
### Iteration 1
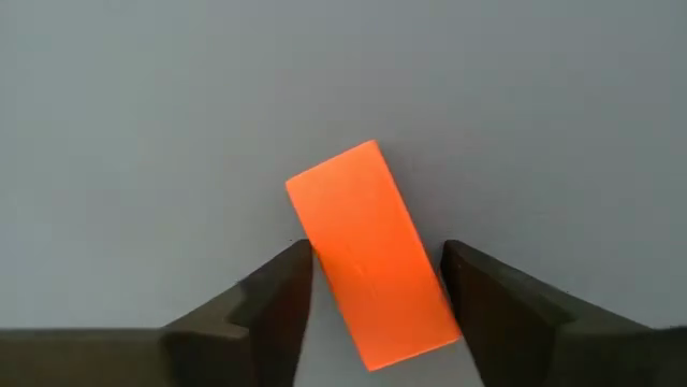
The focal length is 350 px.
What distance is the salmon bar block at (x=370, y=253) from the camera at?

9.4cm

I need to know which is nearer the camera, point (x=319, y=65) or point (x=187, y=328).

point (x=187, y=328)


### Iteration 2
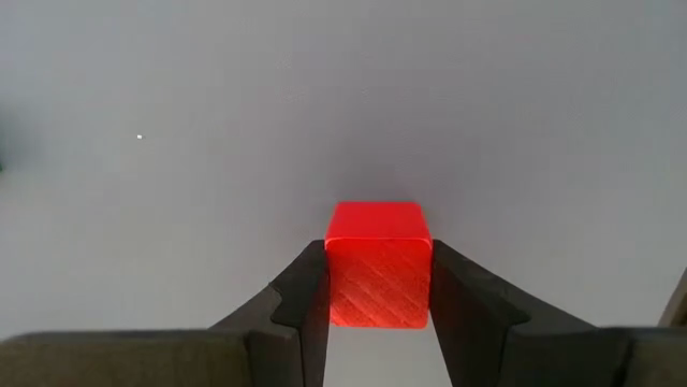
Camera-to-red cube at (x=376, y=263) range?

9.4cm

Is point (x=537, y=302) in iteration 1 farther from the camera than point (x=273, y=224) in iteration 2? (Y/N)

N


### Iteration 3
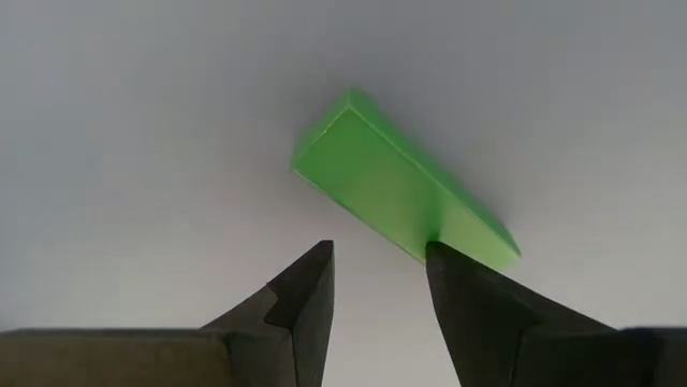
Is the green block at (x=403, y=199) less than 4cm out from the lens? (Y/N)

N

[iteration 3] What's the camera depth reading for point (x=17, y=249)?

12.9cm

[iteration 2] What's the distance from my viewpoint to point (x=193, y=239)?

12.7cm

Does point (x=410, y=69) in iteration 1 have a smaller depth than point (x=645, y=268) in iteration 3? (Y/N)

Y

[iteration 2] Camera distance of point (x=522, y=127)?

10.6cm

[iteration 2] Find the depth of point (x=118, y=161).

11.8cm

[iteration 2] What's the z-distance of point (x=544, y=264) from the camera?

12.0cm

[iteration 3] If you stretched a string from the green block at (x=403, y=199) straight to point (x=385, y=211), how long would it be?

0.6cm

